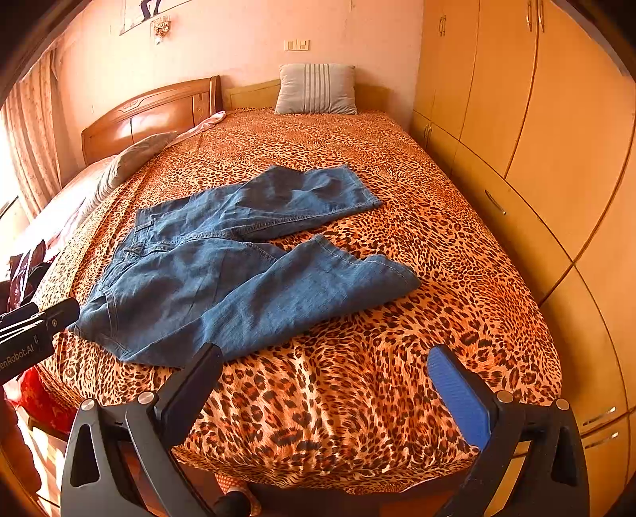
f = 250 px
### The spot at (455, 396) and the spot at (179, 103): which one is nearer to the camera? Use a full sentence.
From the camera's viewpoint, the closer of the spot at (455, 396) and the spot at (179, 103) is the spot at (455, 396).

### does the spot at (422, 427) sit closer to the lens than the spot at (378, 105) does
Yes.

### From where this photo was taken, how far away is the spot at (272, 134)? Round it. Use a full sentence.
Seen from the camera, the spot at (272, 134) lies at a depth of 84cm.

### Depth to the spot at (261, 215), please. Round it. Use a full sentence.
The camera's distance to the spot at (261, 215) comes out to 40cm.

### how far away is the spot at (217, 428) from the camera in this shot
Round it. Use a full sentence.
In this image, the depth of the spot at (217, 428) is roughly 20cm.

